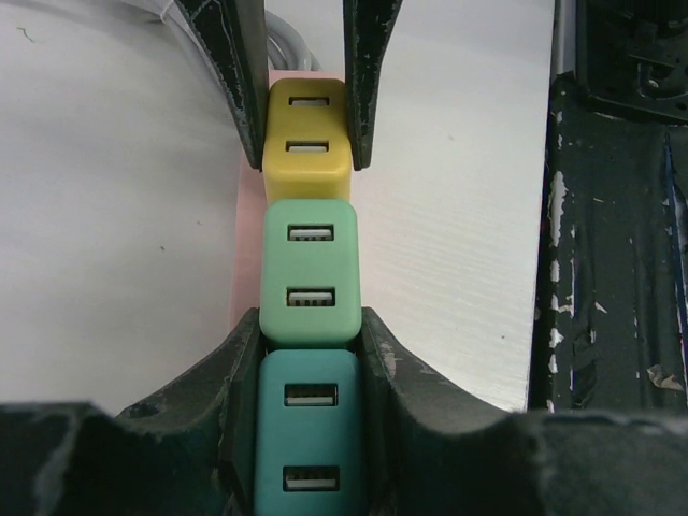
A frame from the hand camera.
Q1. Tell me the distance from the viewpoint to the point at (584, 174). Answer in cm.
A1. Maybe 25.6 centimeters.

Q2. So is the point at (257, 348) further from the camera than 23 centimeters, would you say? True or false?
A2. false

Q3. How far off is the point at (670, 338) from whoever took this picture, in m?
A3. It's 0.217 meters away.

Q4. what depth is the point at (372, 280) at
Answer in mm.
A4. Somewhere near 215 millimeters.

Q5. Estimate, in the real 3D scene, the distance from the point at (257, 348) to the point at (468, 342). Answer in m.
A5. Around 0.124 meters, point to point.

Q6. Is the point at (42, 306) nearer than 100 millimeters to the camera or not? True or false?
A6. false

